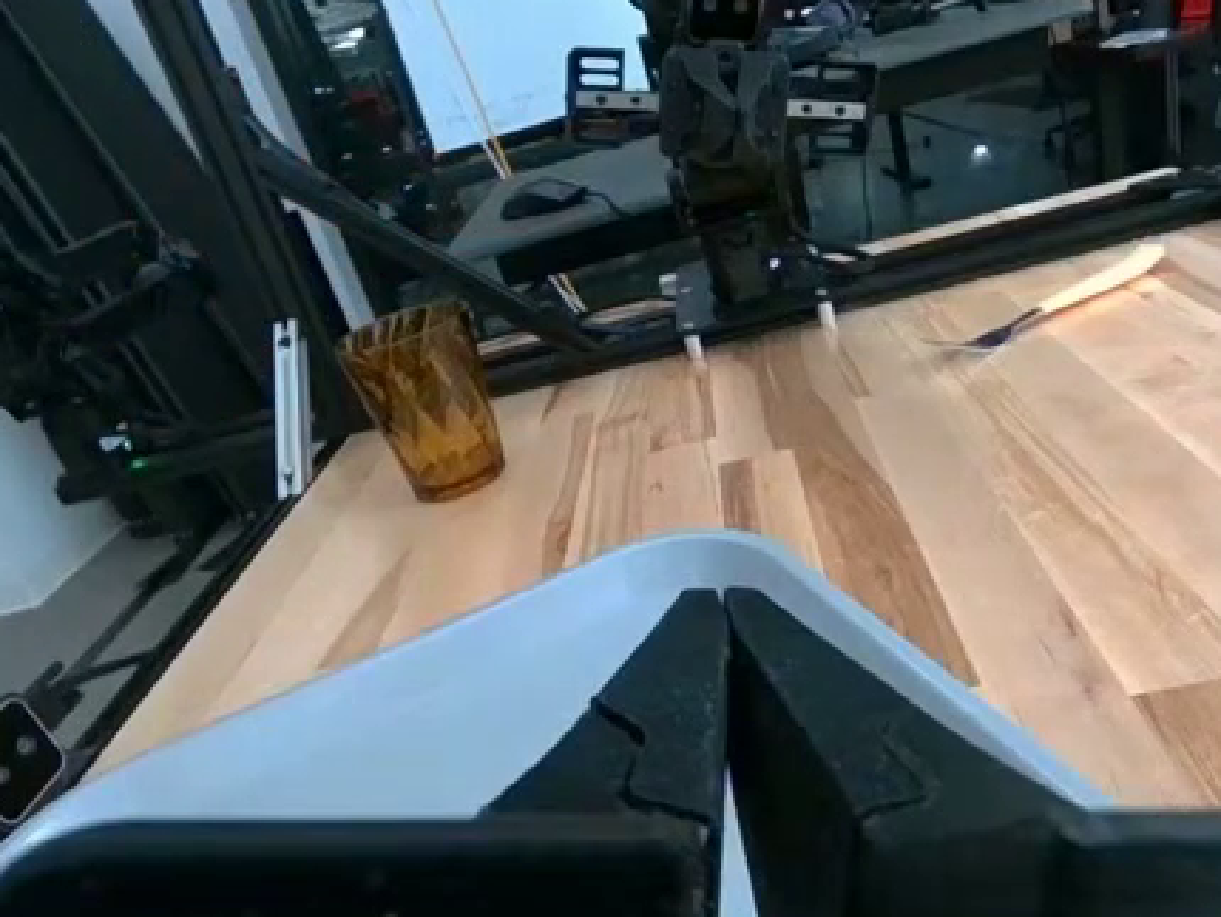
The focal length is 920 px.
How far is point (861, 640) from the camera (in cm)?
35.1
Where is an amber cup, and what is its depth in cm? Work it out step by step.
Position in the image: (407, 353)
Edges: (397, 313), (458, 496)
Apparent size = √((458 − 397)² + (496 − 313)²) = 193 px
Actual size ≈ 13.1 cm
Distance from the camera = focal length × actual size / apparent size = 920 × 13.1 / 193 = 62.4 cm
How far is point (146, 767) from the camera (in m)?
0.395
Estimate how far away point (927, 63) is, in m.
1.046
